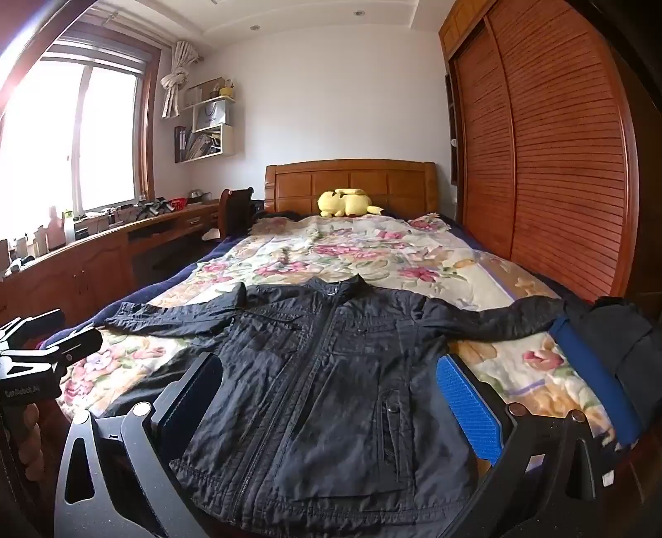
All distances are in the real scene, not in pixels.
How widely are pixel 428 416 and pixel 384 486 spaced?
5.12 inches

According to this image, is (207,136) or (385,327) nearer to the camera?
(385,327)

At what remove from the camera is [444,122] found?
167.7cm

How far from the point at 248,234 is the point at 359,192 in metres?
0.831

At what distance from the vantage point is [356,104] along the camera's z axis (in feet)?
5.720

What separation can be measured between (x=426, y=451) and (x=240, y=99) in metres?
2.613

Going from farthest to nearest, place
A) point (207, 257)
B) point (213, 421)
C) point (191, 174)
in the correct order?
point (191, 174) → point (207, 257) → point (213, 421)

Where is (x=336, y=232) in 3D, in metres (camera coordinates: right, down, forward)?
(0.039, -0.307, 1.564)

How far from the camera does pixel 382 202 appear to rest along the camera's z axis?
6.305 feet

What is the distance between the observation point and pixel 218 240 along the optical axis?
167.0 centimetres

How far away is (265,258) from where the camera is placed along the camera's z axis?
1128 mm

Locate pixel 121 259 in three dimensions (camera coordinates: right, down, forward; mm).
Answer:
(-1132, -122, 1040)

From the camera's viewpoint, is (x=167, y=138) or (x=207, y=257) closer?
(x=207, y=257)

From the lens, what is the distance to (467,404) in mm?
76

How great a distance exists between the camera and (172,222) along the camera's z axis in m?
1.499

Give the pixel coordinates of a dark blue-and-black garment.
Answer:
[599,343]

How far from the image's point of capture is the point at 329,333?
53.6 cm

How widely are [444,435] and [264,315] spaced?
471mm
